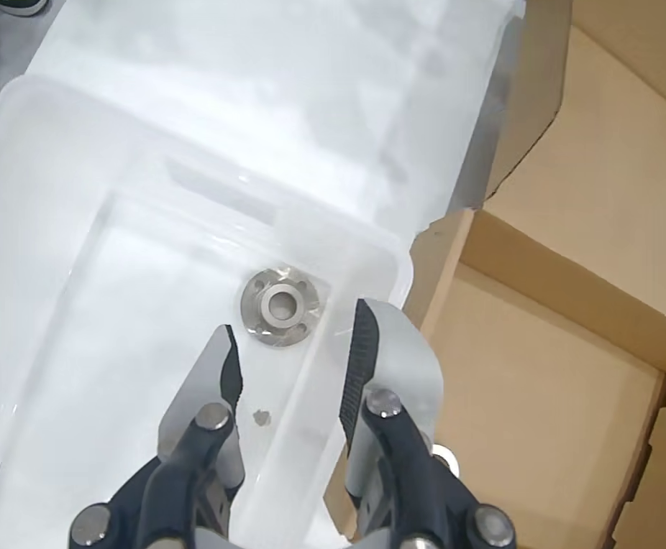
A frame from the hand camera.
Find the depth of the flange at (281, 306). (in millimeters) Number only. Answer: 252
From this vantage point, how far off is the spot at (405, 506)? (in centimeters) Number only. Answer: 6.1
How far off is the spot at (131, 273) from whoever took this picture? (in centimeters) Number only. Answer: 23.1
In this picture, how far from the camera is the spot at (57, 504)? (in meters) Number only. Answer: 0.202
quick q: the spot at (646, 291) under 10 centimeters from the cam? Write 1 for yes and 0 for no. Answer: 0
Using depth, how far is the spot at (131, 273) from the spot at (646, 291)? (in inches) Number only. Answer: 14.6
